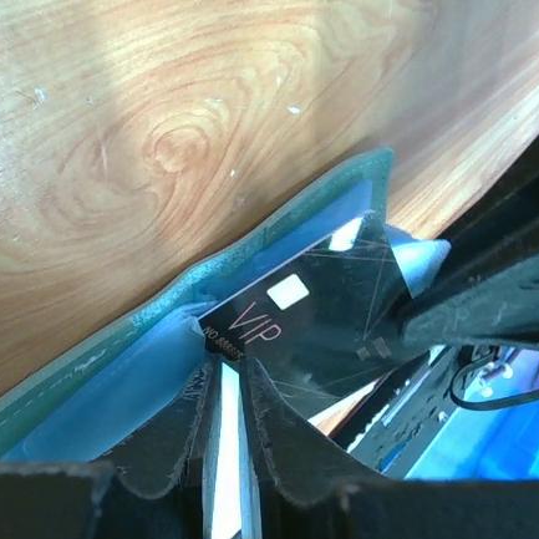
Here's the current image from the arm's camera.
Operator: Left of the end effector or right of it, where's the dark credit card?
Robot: right
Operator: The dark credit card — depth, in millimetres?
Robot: 144
